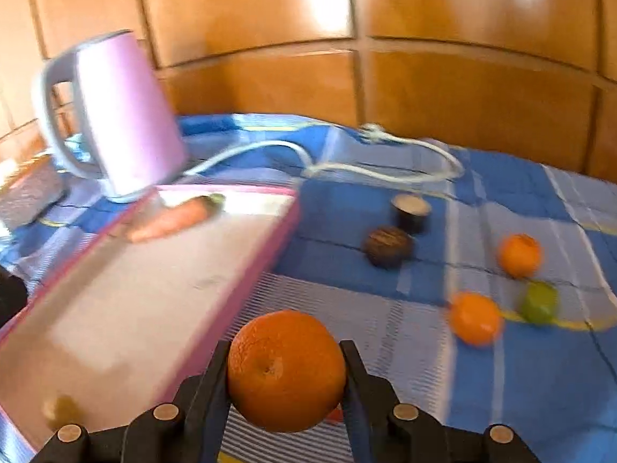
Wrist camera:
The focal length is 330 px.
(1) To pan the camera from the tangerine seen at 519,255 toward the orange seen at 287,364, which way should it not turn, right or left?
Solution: right
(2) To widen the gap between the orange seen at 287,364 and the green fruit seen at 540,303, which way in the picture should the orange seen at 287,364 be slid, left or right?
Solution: left
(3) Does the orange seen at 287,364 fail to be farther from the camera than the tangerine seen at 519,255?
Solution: yes
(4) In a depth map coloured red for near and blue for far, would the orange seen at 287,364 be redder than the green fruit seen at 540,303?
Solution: yes
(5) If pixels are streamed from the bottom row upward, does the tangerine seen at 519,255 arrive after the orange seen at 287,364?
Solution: yes
